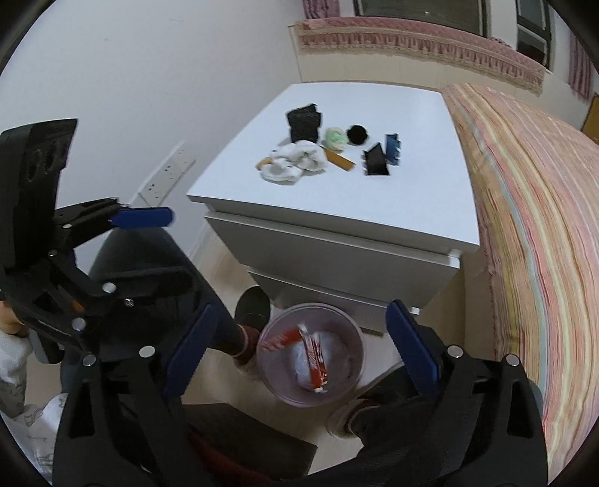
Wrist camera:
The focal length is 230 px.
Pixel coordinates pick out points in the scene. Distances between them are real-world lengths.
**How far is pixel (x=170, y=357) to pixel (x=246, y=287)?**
70.9 centimetres

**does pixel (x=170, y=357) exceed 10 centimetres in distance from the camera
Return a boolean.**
false

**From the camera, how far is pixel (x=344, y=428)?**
38.4 centimetres

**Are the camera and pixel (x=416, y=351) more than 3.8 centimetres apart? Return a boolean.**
true

